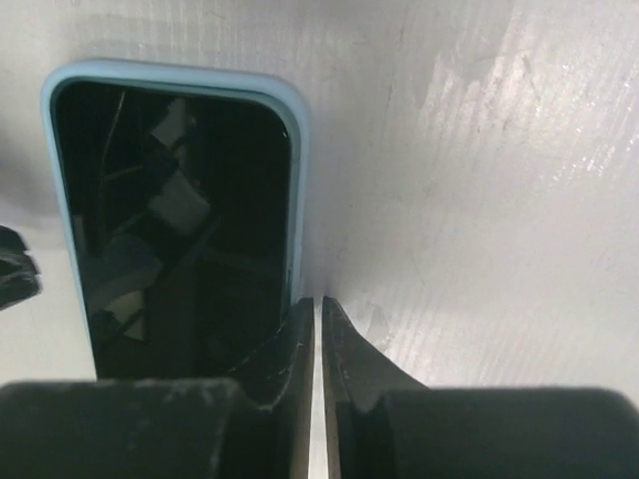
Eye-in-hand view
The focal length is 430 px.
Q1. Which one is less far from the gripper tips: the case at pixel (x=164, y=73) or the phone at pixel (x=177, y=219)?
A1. the phone

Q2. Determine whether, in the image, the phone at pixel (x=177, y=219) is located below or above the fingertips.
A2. above

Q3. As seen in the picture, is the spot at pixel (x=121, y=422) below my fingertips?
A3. yes

